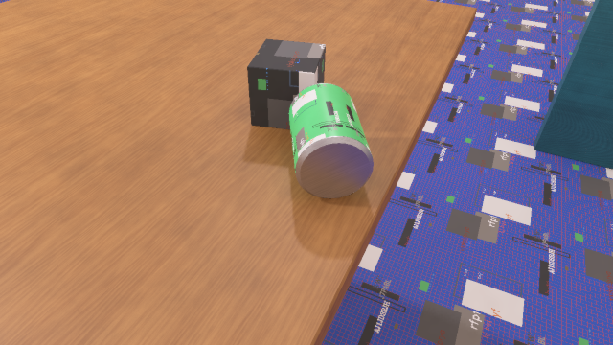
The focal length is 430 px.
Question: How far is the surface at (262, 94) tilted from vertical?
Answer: 0°

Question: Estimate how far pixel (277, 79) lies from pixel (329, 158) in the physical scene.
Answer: 141 mm

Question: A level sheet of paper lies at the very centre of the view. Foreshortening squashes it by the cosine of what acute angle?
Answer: 51°

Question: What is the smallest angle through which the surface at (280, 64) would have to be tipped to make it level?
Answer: 1°

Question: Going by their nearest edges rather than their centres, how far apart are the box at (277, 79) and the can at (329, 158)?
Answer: 13 mm

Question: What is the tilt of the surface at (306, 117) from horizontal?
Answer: 39°

